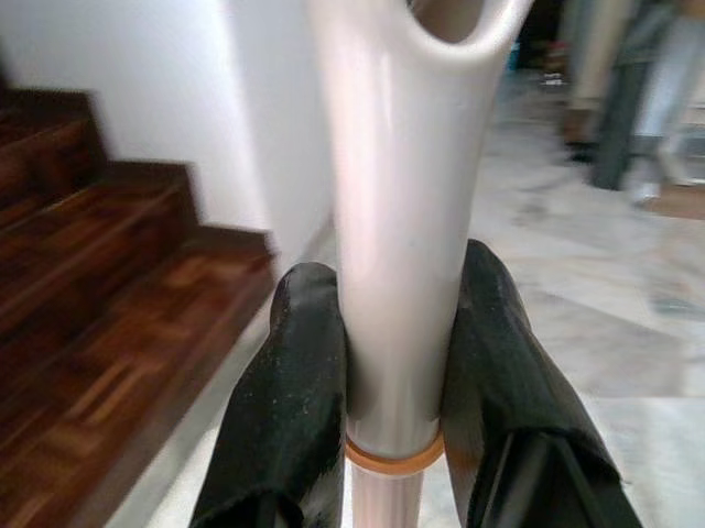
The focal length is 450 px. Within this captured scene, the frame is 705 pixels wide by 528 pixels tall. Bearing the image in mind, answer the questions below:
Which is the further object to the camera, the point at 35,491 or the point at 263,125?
the point at 263,125

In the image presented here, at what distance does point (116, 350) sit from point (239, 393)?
93.9cm

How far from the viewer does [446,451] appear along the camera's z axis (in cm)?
8.4

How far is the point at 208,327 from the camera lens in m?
0.916

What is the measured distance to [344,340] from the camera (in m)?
0.074

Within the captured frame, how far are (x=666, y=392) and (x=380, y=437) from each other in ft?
3.532

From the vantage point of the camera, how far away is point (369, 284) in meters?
0.067

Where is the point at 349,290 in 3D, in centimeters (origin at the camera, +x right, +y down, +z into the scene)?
(-0.1, 0.4, 7.1)

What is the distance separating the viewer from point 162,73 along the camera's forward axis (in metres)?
0.911

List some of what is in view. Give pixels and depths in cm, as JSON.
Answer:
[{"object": "broom handle", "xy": [397, 220], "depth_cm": 6.1}]

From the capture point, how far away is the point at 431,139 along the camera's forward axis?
57mm

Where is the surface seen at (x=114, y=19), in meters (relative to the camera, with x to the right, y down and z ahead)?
(-0.487, -0.488, 0.875)

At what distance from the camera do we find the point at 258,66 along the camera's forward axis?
0.933m

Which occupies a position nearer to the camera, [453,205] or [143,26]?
[453,205]

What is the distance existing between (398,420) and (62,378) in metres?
0.963

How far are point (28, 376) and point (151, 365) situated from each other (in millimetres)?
225

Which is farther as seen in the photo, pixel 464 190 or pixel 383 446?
pixel 383 446

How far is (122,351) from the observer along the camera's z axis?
2.854 feet
